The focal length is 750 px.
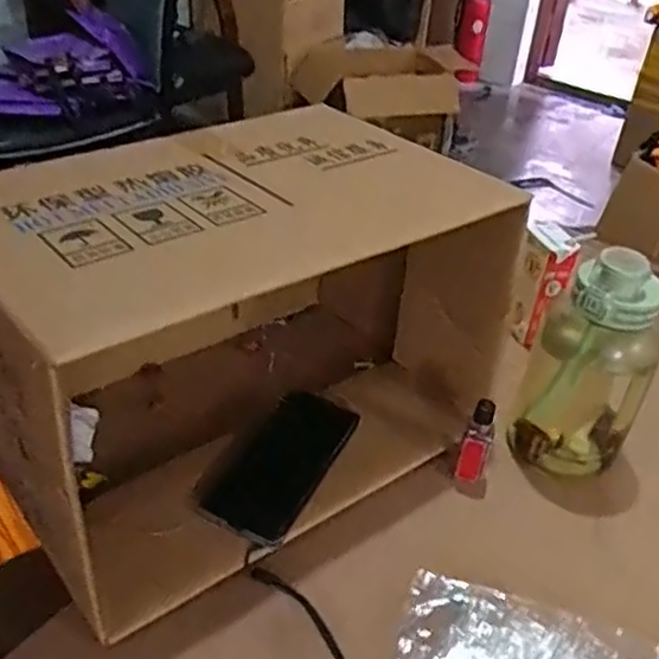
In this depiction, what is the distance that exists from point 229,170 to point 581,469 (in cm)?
43.0

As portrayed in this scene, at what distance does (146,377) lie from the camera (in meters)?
0.775

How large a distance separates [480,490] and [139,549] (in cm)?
30.5

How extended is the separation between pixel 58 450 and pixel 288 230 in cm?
22.8

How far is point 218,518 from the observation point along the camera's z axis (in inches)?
24.05

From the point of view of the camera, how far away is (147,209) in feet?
1.870

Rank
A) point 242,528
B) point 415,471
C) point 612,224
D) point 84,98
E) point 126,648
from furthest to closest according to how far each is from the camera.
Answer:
point 612,224, point 84,98, point 415,471, point 242,528, point 126,648

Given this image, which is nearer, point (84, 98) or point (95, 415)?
point (95, 415)

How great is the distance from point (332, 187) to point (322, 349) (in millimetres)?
210

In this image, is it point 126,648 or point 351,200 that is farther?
point 351,200

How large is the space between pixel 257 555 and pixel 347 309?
278mm

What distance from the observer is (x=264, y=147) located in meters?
0.696

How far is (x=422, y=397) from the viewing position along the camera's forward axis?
2.605ft

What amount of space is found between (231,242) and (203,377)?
27.0 cm

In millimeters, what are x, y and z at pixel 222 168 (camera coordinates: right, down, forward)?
(-91, -136, 648)

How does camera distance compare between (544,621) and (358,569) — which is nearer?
(544,621)

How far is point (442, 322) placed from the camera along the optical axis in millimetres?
748

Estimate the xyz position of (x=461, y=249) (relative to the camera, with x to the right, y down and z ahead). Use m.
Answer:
(0.124, -0.075, 0.702)

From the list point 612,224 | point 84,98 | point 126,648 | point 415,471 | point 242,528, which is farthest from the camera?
point 612,224

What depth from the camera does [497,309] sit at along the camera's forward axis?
71.0cm

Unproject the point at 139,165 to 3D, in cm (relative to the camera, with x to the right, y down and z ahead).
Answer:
(-16.1, -13.9, 65.1)

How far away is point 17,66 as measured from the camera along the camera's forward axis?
6.232 feet

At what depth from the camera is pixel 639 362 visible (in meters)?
0.654
